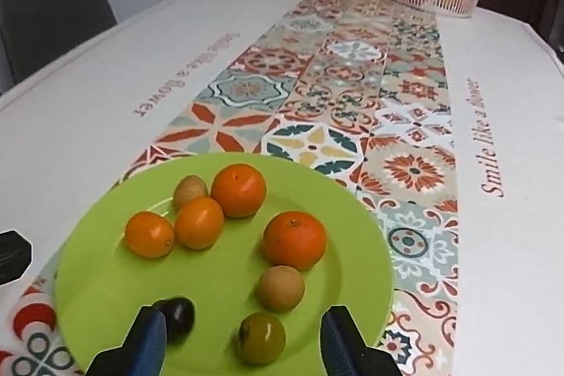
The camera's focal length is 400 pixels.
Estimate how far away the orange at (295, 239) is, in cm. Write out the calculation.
Real size ≈ 4.2 cm
Edge pixels: (263, 232), (326, 247)
Size in pixels = √((326 − 263)² + (247 − 232)²) = 65 px
Depth = focal length × real size / size in pixels = 400 × 4.2 / 65 = 25.8 cm
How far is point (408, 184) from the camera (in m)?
0.34
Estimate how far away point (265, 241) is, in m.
0.26
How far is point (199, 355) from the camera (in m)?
0.22
